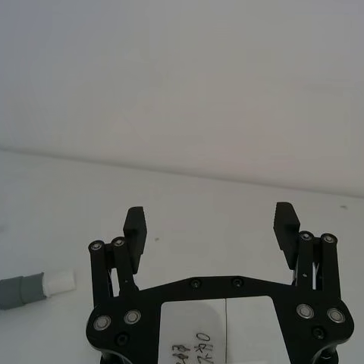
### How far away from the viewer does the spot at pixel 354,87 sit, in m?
0.346

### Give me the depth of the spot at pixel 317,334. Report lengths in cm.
9.7

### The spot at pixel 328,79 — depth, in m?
0.349

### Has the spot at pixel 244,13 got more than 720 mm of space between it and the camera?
no

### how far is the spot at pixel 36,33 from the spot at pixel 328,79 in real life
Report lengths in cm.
38.5

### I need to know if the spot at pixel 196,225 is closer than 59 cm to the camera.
yes

